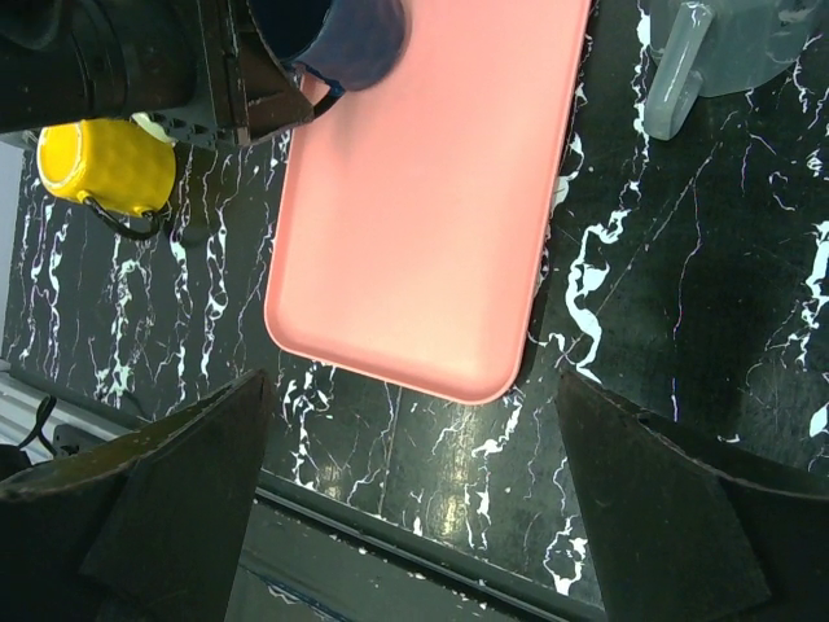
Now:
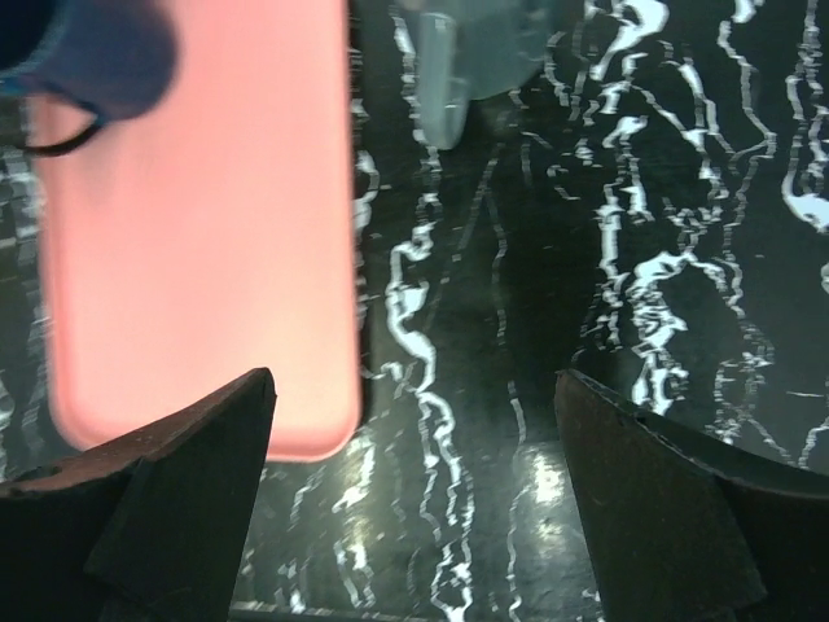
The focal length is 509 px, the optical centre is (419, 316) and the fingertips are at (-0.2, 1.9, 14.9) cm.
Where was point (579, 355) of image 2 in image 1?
[756, 368]
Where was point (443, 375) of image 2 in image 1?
[605, 356]
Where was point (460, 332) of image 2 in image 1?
[633, 319]
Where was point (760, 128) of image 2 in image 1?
out of view
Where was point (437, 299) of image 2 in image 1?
[616, 284]
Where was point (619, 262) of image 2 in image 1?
[824, 282]
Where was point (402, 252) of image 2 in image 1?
[593, 232]
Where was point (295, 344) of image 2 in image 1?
[473, 297]
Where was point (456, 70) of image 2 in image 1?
[696, 63]
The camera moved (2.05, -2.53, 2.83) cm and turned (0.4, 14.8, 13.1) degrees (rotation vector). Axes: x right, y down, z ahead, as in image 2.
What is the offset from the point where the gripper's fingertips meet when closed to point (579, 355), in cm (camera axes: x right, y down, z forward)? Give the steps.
Match in image 1: (756, 368)
Lens distortion: small
Corrected for the turn = (756, 368) rotated by (-0.4, -14.8, -13.1) degrees = (595, 311)
Parallax in y = 311 - 355 = -44 px
Pixels from centre = 311 - 316 = -5 px
Depth = (focal length * move down - pixels from centre * move ahead) / parallax = (509 * (-2.53) - (-5) * 2.83) / (-44) = (-1287.77 - (-14.15)) / (-44) = -1273.62 / (-44) = 28.9 cm
Right of the camera = (x - centre x) * depth / focal length = (579 - 419) * 28.9 / 509 = 9.1 cm
Down from the camera = (y - centre y) * depth / focal length = (355 - 316) * 28.9 / 509 = 2.2 cm
From the fingertips = (right, down, depth) - fingertips = (9.1, 2.2, 28.9) - (-0.2, 1.9, 14.9) = (9.3, 0.3, 14.0) cm
Between the fingers? no
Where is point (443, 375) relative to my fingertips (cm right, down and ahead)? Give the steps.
Match in image 1: (605, 356)
Lens distortion: small
Corrected for the turn = (605, 356) rotated by (-0.4, -14.8, -13.1) degrees = (471, 331)
Parallax in y = 331 - 375 = -44 px
Pixels from centre = 331 - 316 = 15 px
Depth = (focal length * move down - pixels from centre * move ahead) / parallax = (509 * (-2.53) - 15 * 2.83) / (-44) = (-1287.77 - 42.45) / (-44) = -1330.22 / (-44) = 30.2 cm
Right of the camera = (x - centre x) * depth / focal length = (443 - 419) * 30.2 / 509 = 1.4 cm
Down from the camera = (y - centre y) * depth / focal length = (375 - 316) * 30.2 / 509 = 3.5 cm
From the fingertips = (right, down, depth) - fingertips = (1.4, 3.5, 30.2) - (-0.2, 1.9, 14.9) = (1.6, 1.6, 15.3) cm
Between the fingers? no
